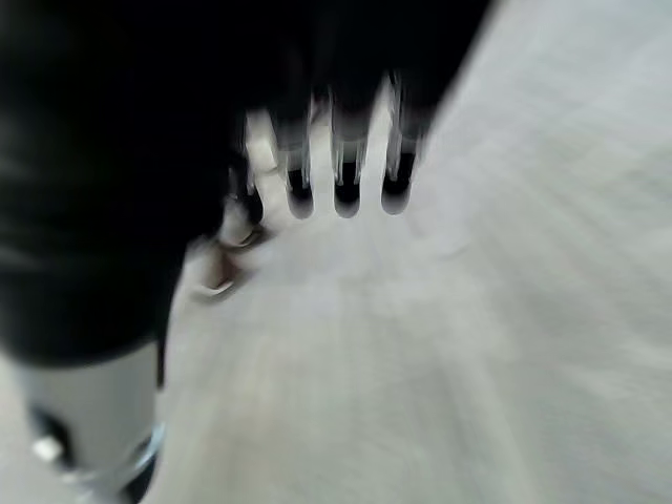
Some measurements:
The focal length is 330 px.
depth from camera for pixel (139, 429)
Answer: 3 inches.
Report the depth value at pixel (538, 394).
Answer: 7 inches.
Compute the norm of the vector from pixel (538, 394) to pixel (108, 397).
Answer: 8 inches.
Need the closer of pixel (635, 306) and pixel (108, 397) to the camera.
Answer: Pixel (108, 397).
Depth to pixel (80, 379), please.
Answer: 2 inches.
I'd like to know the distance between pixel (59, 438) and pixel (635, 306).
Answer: 10 inches.
